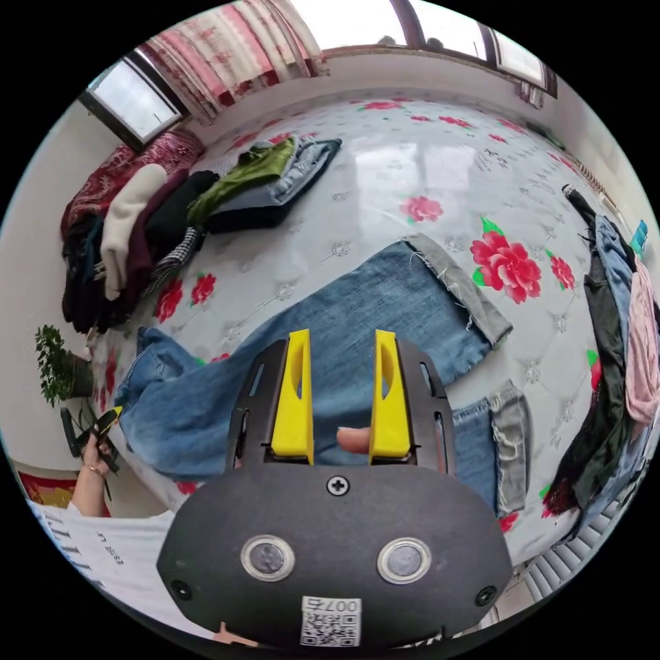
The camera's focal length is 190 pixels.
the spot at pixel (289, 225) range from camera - 34.4 centimeters
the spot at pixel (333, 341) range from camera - 24.6 centimeters
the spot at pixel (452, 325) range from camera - 21.8 centimeters
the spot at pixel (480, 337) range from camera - 20.4 centimeters
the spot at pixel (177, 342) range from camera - 35.1 centimeters
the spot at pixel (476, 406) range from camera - 19.2 centimeters
